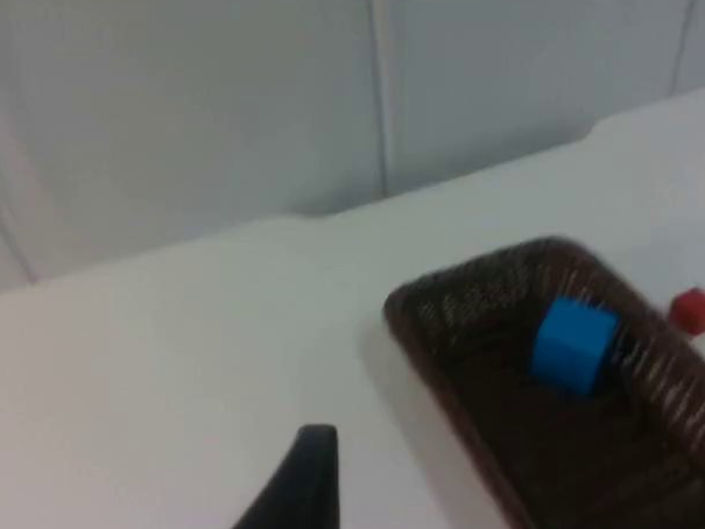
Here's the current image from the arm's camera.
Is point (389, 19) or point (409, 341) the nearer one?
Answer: point (409, 341)
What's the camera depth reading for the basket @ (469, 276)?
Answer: 61.5 cm
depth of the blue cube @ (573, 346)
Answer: 54.1 cm
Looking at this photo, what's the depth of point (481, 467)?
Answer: 47.6 cm
